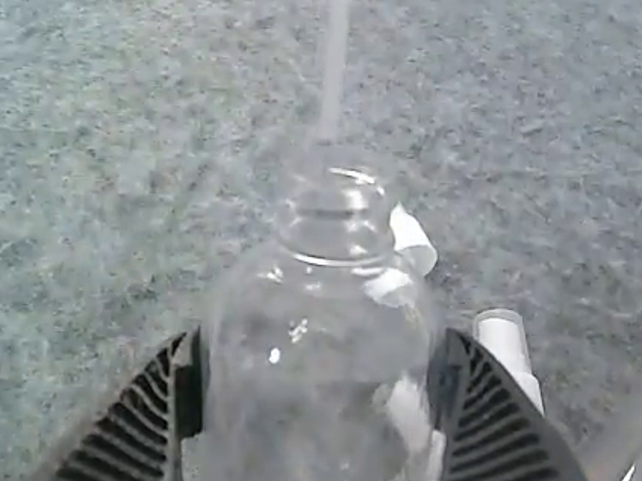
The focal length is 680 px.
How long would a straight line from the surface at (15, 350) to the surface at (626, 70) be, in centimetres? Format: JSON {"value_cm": 35.0}
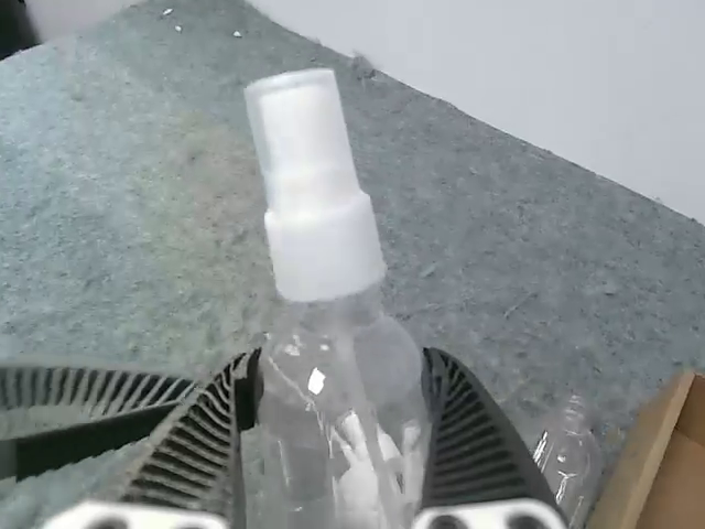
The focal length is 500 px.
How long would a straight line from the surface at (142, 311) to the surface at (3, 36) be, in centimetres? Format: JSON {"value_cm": 72.1}
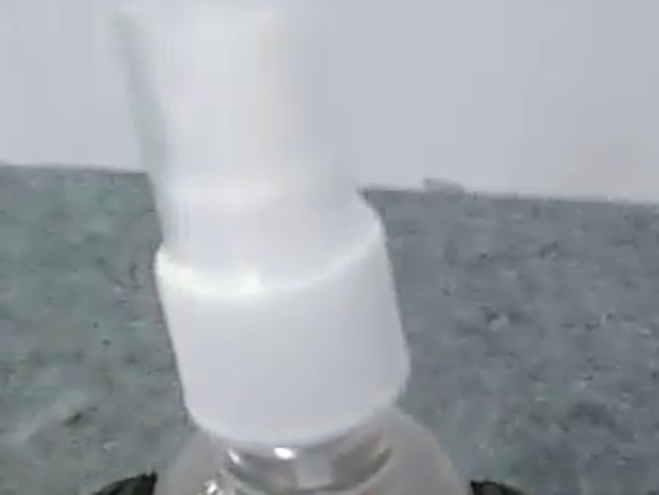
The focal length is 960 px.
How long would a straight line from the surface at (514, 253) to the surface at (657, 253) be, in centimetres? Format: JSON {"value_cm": 6.6}
